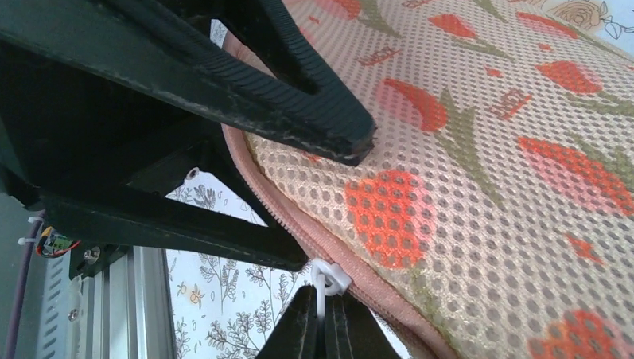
Operator: How far away from the viewer does the spot at pixel [315, 175] sit? [cm]
Robot: 8.1 cm.
Operator: Which one's further back, the spot at pixel [212, 229] or the spot at pixel [325, 285]?
Robot: The spot at pixel [212, 229].
Operator: Depth reading at the laundry bag at [476, 171]? [cm]
Robot: 7.8 cm.
Operator: Say the depth of the spot at pixel [255, 239]. [cm]
Robot: 9.9 cm.
Operator: How far into the scene is the spot at pixel [567, 254], counting from the camera? [cm]
Robot: 6.7 cm.
Operator: how far between the spot at pixel [156, 23] and the laundry bag at [476, 171]
[cm]
Robot: 7.3 cm.
Operator: Distance of the spot at pixel [156, 23] from the lens? [cm]
Robot: 6.2 cm.
